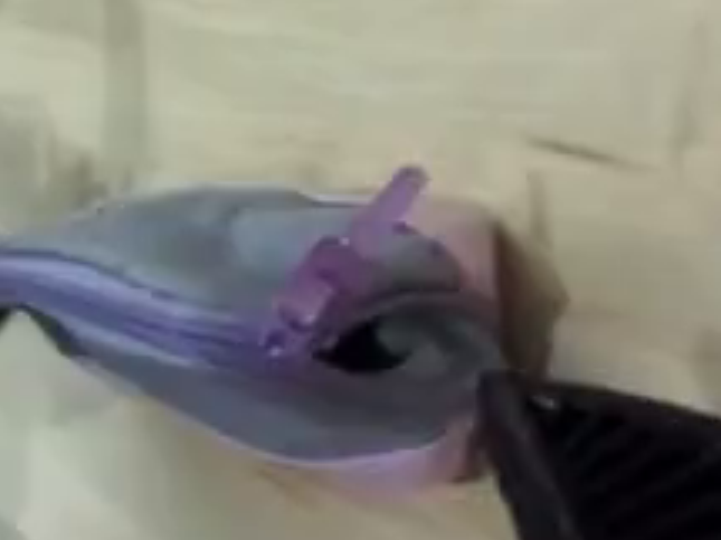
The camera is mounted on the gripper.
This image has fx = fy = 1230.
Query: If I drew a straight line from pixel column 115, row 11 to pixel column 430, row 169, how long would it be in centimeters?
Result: approximately 19.8 cm
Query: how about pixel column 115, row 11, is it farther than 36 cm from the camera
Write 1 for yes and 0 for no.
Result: 1
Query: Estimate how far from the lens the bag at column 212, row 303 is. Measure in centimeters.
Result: approximately 30.4 cm
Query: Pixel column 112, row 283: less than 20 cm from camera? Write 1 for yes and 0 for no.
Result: 0
